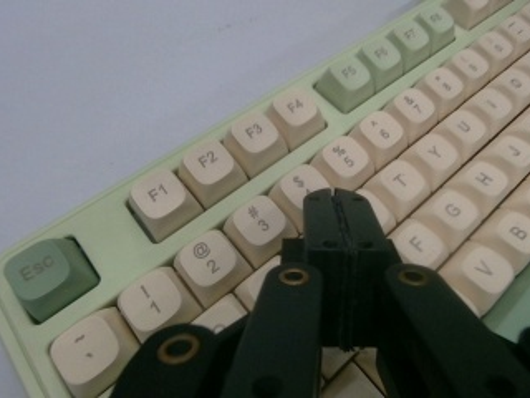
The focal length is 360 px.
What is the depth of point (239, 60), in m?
0.204
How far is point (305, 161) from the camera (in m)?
0.131
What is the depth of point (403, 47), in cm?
15.3
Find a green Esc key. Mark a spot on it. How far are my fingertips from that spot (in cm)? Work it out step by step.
Where the fingertips would meet: at (325, 223), depth ≈ 11.4 cm
Green Esc key: at (50, 274), depth ≈ 9.9 cm
Ahead = object depth − fingertip depth = 9.9 − 11.4 = -1.5 cm
Right of the fingertips ≈ -7.7 cm
Down from the fingertips ≈ 1.3 cm
Total distance = √(ahead² + right² + down²) = √((-1.5)² + (-7.7)² + 1.3²) = 8.0 cm
